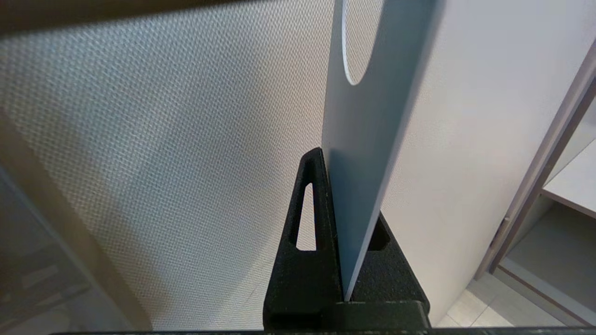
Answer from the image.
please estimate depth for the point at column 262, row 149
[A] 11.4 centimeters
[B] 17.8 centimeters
[B] 17.8 centimeters
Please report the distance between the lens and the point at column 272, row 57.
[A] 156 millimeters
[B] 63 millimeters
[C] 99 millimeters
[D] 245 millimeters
[A] 156 millimeters
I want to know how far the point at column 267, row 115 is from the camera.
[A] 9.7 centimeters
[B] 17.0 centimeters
[B] 17.0 centimeters
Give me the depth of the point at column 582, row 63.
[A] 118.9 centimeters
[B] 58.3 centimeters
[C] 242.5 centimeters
[B] 58.3 centimeters
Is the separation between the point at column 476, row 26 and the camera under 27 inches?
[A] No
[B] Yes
[B] Yes
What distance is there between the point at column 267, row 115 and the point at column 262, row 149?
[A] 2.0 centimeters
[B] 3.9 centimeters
[A] 2.0 centimeters
